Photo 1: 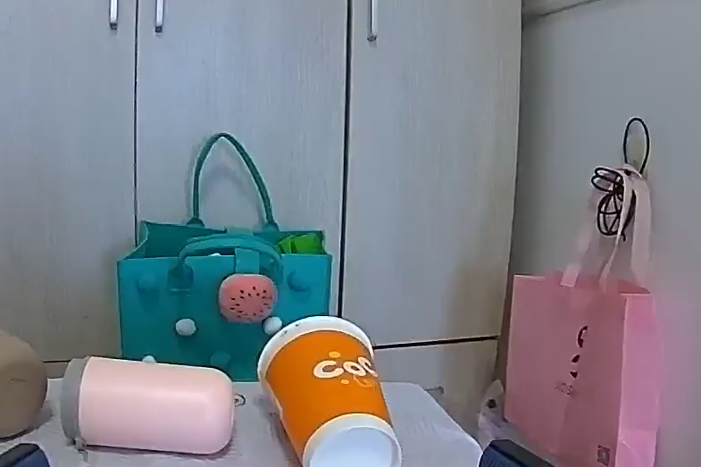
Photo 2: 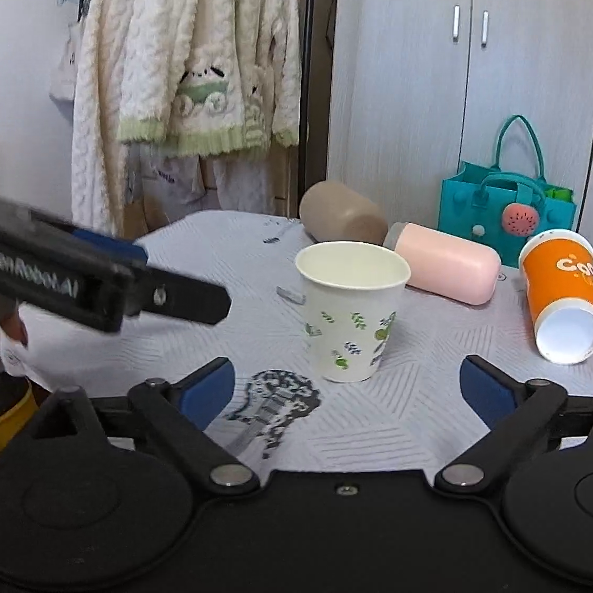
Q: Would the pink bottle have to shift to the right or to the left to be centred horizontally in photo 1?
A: Right.
